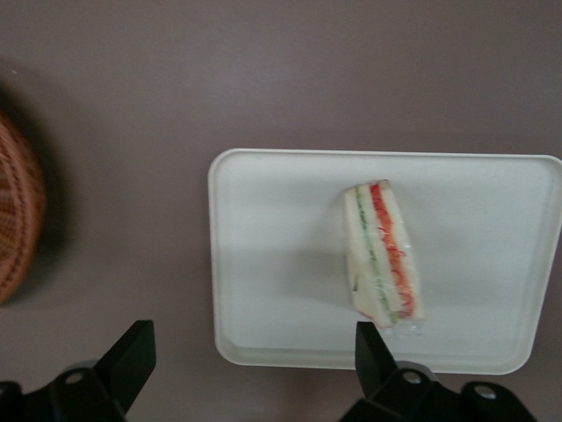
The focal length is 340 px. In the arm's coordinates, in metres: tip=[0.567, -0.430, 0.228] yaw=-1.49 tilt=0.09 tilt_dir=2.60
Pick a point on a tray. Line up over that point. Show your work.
Tray: pixel (281, 263)
Where the gripper would land: (281, 215)
Gap right in the image ≈ 0.000 m
Gap up in the image ≈ -0.058 m
Image right, in the arm's axes = (cos(yaw), sin(yaw)) = (cos(-1.49), sin(-1.49)) = (0.081, -0.997)
Image up, in the arm's axes = (-sin(yaw), cos(yaw)) = (0.997, 0.081)
Move = gap right × image right + gap up × image up = 0.000 × (0.081, -0.997) + (-0.058) × (0.997, 0.081) = (-0.058, -0.005) m
New position = tip + move = (0.567, -0.430) + (-0.058, -0.005) = (0.509, -0.435) m
Length of the move = √((-0.058)² + (-0.005)²) = 0.058 m
Lined up to begin with (within 0.02 m)? 0.058 ≥ 0.02, so no
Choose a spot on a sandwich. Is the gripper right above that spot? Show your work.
Sandwich: pixel (384, 256)
Where the gripper would land: (281, 215)
Gap right in the image ≈ 0.100 m
Gap up in the image ≈ -0.024 m
Image right, in the arm's axes = (cos(yaw), sin(yaw)) = (cos(-1.49), sin(-1.49)) = (0.081, -0.997)
Image up, in the arm's axes = (-sin(yaw), cos(yaw)) = (0.997, 0.081)
Move = gap right × image right + gap up × image up = 0.100 × (0.081, -0.997) + (-0.024) × (0.997, 0.081) = (-0.016, -0.102) m
New position = tip + move = (0.567, -0.430) + (-0.016, -0.102) = (0.551, -0.532) m
Length of the move = √((-0.016)² + (-0.102)²) = 0.103 m
Lined up (within 0.02 m)? 0.103 ≥ 0.02, so no
